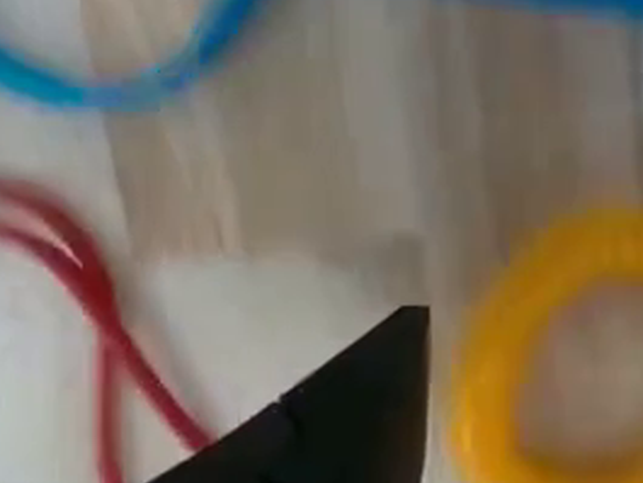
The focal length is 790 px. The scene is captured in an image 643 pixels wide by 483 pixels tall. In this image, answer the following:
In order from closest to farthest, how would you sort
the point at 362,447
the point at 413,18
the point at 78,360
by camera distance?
the point at 362,447, the point at 413,18, the point at 78,360

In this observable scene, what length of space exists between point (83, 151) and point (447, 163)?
54 millimetres

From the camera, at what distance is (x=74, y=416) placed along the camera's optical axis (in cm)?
13.5

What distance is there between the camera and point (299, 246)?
0.394ft

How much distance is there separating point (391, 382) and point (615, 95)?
0.054 m

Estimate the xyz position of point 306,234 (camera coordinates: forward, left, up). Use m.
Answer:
(0.119, 0.002, 0.001)

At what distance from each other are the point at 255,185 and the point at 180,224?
13 mm

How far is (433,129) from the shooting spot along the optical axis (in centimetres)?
11.2

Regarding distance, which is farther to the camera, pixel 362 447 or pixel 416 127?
pixel 416 127

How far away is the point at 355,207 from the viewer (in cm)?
11.7

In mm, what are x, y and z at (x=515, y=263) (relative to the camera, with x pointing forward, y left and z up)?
(113, -29, -3)

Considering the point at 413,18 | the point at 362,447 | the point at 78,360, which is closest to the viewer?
the point at 362,447

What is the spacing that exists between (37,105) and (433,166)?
58 mm

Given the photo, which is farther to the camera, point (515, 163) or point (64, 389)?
point (64, 389)

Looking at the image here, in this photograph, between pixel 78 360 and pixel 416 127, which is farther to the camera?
pixel 78 360

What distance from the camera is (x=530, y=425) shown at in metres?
0.119

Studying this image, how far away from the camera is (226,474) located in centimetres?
6.5

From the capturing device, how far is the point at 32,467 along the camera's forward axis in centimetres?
13.9

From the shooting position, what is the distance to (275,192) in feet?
0.390

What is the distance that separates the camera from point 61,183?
12.6 centimetres

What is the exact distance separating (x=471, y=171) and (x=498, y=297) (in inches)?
0.76

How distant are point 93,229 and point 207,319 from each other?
2.2 centimetres

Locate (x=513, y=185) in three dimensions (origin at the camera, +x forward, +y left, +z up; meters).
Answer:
(0.111, -0.028, 0.008)
